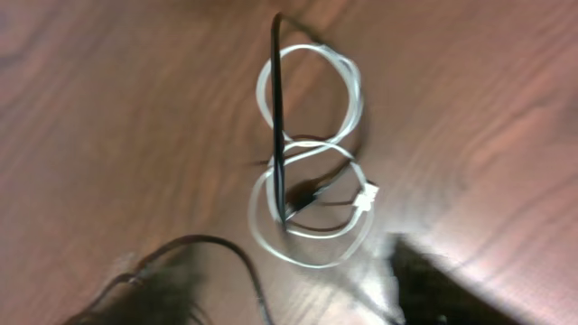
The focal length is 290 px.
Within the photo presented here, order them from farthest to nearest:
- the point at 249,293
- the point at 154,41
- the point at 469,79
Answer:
the point at 249,293, the point at 154,41, the point at 469,79

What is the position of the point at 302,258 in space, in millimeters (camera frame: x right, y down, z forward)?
(16, 101, 305)

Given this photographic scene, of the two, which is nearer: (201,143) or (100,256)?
(201,143)

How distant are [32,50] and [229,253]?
30.0 centimetres

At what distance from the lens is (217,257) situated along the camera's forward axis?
315 millimetres

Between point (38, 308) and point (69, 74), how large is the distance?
279mm

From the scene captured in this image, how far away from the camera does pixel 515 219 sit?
0.277 m

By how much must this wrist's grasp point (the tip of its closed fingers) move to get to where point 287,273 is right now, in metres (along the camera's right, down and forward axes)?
(0.002, 0.084, 0.214)

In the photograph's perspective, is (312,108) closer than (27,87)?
Yes

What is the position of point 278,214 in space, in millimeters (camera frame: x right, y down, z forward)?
(-8, 55, 301)

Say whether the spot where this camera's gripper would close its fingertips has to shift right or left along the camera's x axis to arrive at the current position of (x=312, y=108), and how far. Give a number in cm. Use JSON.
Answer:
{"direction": "right", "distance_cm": 2.6}

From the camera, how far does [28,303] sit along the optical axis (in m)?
0.349

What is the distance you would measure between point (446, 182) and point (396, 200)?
49 millimetres

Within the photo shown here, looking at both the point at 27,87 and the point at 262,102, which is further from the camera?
the point at 27,87

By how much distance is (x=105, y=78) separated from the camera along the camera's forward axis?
0.303m

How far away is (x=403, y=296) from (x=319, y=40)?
245 millimetres

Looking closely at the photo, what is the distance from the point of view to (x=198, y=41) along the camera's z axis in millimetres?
289

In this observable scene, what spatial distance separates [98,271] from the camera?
33.3 centimetres

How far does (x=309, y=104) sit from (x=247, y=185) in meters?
0.103

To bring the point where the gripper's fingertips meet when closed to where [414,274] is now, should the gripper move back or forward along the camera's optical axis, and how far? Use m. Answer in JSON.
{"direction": "back", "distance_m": 0.017}

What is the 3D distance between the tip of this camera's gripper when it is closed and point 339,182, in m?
0.203

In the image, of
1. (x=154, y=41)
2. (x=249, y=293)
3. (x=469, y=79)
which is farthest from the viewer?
(x=249, y=293)

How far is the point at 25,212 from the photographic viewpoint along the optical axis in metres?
0.333

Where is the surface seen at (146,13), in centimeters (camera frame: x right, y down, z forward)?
(-14.0, -14.7, 29.0)

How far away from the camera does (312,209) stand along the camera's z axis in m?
0.297

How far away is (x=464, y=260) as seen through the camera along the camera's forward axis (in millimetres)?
287

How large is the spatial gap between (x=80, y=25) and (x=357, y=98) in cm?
29.1
